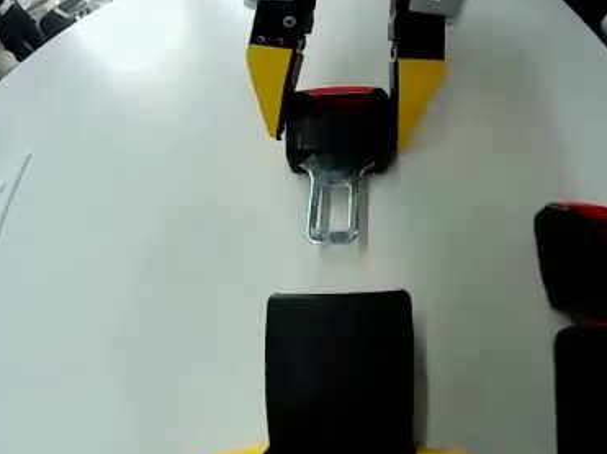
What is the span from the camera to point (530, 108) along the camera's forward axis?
0.17m

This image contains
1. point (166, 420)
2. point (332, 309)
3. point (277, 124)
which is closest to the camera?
point (332, 309)

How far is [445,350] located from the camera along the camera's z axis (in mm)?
122

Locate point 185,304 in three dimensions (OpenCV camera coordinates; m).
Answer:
(-0.056, 0.035, 0.153)

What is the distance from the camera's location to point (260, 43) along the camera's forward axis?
14.3 cm

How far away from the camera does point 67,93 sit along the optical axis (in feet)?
0.96

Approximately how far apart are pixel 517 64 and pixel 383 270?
0.602 ft

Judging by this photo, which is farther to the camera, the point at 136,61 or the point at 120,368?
the point at 136,61

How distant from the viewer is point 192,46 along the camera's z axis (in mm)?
260

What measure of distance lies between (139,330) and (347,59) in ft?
0.66

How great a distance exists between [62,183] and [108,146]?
49 millimetres

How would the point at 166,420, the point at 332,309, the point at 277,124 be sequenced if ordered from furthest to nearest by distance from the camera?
the point at 277,124, the point at 166,420, the point at 332,309

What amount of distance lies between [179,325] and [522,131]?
208 mm

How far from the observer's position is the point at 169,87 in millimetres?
236

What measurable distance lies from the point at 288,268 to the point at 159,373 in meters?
0.08

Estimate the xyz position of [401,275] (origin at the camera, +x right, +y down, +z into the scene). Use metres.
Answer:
(0.041, 0.020, 0.140)

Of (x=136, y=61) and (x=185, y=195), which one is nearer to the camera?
(x=185, y=195)

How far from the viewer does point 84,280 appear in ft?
0.57

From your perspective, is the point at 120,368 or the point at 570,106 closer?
the point at 120,368

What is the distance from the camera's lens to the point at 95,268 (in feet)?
0.57

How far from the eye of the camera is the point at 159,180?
0.19 meters

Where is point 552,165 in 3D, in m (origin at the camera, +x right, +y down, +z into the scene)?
(0.132, -0.039, 0.150)

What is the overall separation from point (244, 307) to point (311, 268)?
0.03 metres
